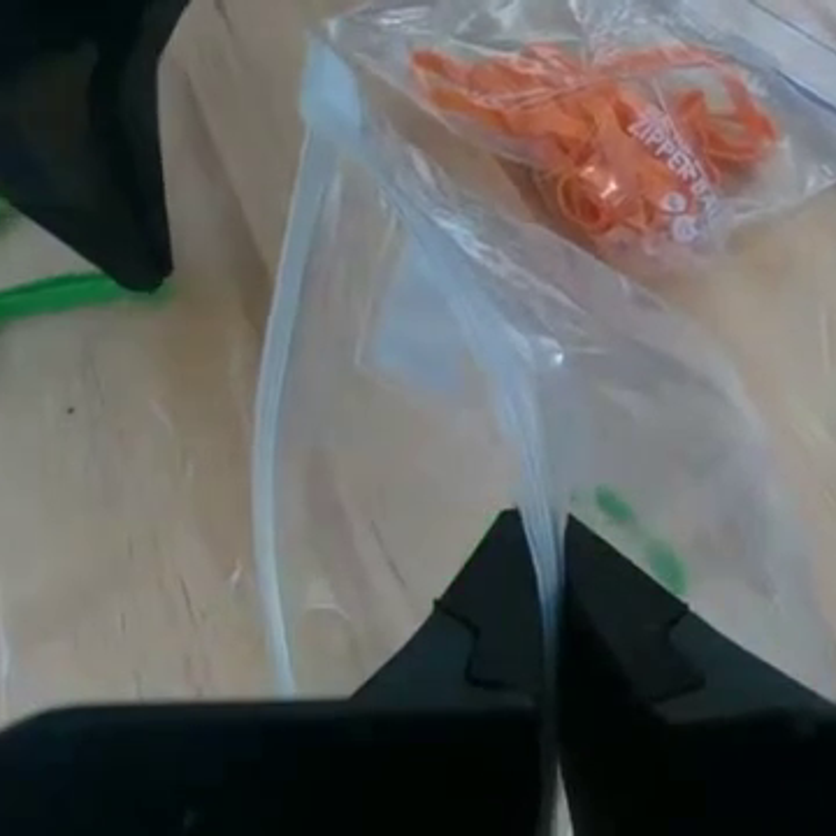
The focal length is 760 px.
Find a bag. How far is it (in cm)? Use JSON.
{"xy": [440, 375], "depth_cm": 20.7}
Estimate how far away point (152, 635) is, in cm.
18.1
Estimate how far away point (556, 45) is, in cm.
26.3
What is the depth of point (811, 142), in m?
0.280
